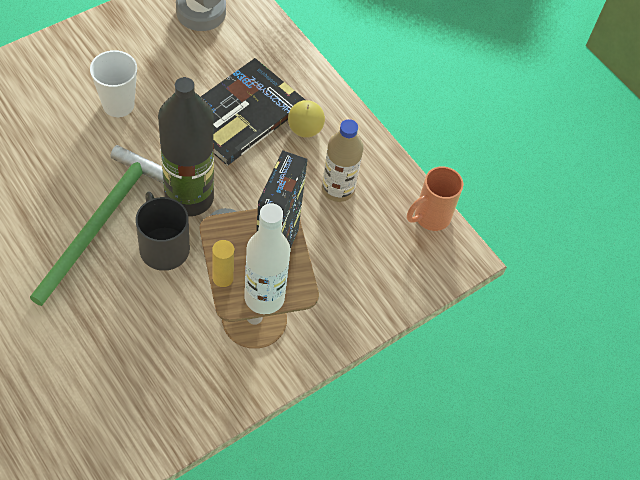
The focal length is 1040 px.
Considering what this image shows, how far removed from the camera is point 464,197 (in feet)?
9.221

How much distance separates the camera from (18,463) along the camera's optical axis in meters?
1.586

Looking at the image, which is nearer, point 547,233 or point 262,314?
point 262,314

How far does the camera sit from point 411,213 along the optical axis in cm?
180.0

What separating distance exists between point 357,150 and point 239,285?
0.361 metres

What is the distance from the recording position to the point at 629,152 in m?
2.937

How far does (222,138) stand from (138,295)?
0.344 meters

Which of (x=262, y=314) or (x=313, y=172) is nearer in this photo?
(x=262, y=314)

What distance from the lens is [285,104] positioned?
1.958 m

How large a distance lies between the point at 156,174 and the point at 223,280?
39.8 cm

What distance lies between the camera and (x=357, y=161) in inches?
70.30

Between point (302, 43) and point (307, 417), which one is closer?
point (302, 43)

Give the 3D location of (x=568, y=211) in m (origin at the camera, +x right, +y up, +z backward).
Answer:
(0.673, 0.077, -2.816)

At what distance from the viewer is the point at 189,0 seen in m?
2.022

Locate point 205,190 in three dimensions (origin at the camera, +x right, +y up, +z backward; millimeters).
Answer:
(-197, 85, -1789)

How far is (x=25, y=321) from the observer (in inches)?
67.23

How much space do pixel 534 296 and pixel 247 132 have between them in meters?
1.075

